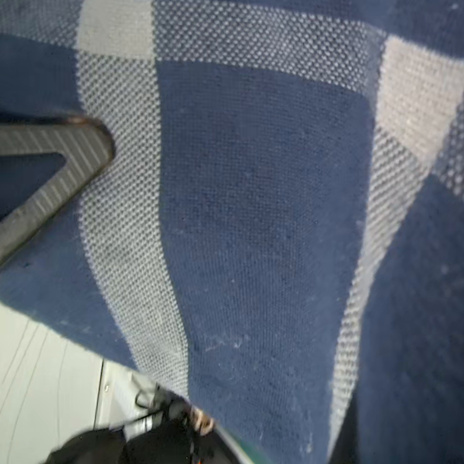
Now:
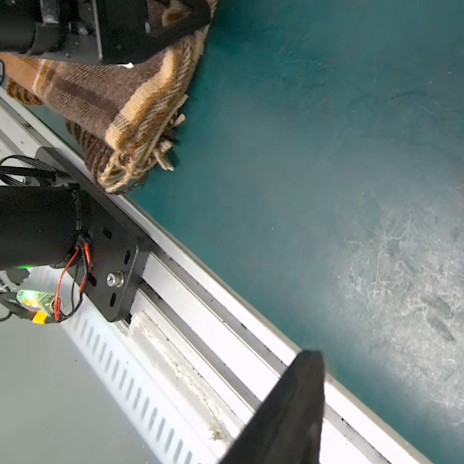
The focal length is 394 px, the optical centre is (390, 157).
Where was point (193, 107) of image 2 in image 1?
hidden
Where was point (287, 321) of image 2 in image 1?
out of view
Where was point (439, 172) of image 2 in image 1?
hidden
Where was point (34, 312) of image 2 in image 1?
out of view
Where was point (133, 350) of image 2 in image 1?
out of view
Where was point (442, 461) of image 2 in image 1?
out of view
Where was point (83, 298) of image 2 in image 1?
out of view
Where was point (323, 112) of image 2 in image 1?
hidden
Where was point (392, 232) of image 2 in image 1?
out of view
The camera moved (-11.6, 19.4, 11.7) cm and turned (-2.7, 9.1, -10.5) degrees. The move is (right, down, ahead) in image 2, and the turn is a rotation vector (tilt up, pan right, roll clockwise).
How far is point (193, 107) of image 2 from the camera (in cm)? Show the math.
In image 1: hidden, so can't triangulate
Estimated depth ≈ 30.6 cm
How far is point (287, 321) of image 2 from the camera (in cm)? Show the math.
In image 1: out of view, so can't triangulate
Estimated depth ≈ 24.5 cm
